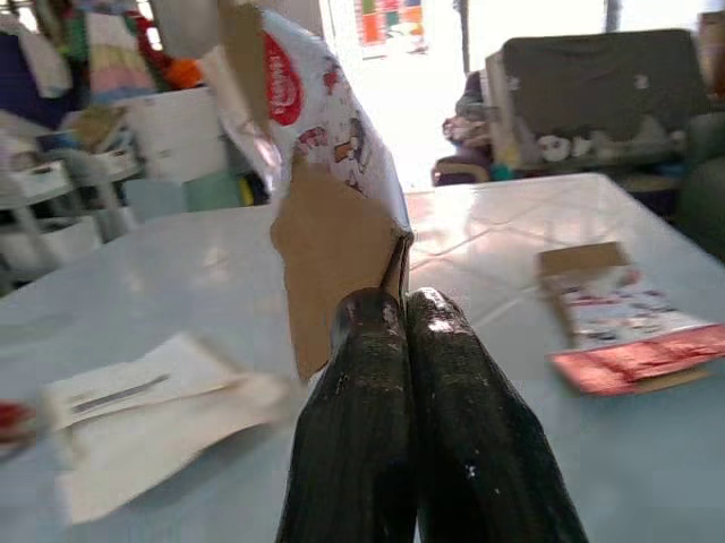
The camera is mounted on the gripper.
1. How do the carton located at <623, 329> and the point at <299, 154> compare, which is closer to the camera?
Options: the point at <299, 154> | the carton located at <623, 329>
the point at <299, 154>
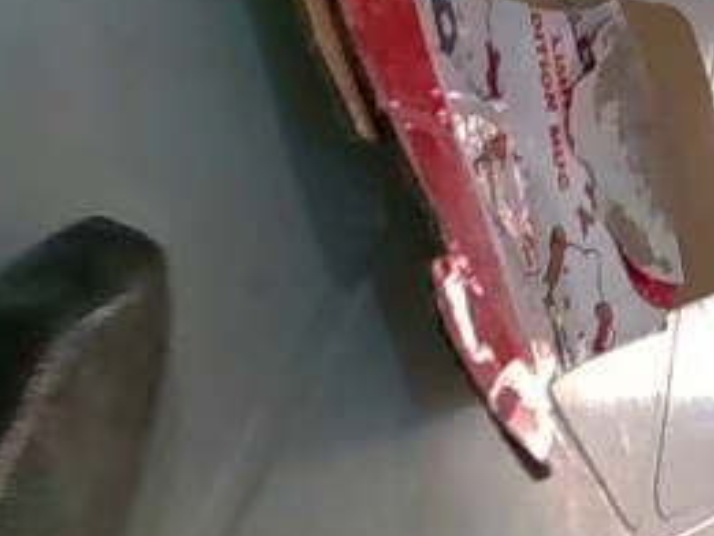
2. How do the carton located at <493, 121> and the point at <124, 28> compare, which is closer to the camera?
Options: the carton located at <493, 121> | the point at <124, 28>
the point at <124, 28>
